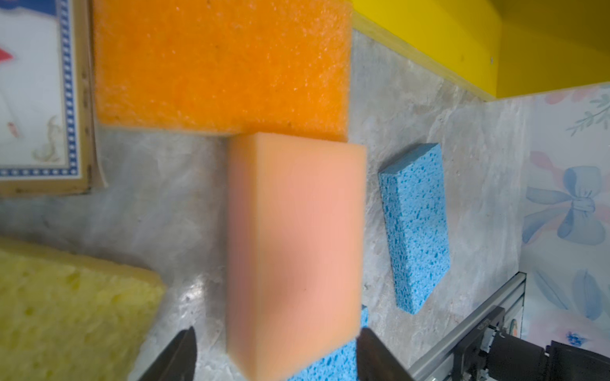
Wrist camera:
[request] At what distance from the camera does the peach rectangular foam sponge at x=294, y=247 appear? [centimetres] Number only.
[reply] 11.4
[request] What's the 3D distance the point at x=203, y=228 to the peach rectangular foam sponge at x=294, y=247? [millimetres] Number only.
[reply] 42
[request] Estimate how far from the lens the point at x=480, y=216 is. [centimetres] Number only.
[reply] 39.0
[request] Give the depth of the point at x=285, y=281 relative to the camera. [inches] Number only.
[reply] 4.4
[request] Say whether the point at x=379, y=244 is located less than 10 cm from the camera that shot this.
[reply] No.
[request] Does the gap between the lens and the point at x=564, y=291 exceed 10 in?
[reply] Yes.
